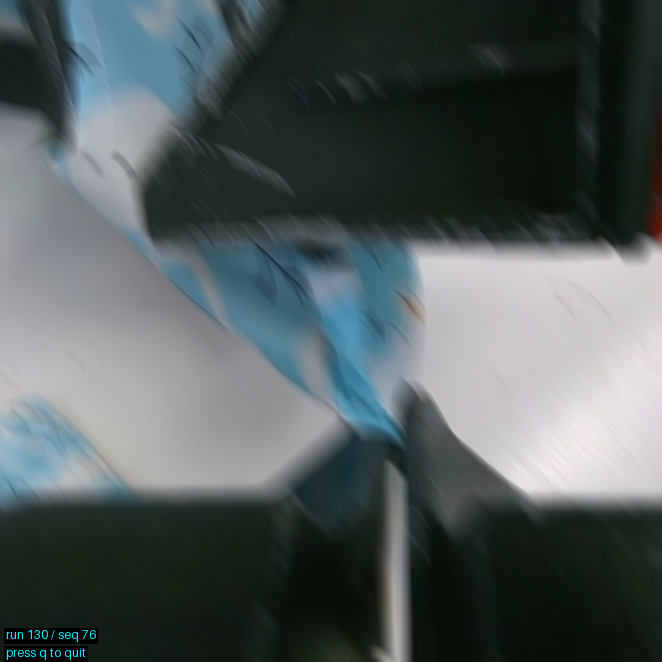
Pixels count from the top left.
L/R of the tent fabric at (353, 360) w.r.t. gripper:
left
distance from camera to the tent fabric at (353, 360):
12.3 cm
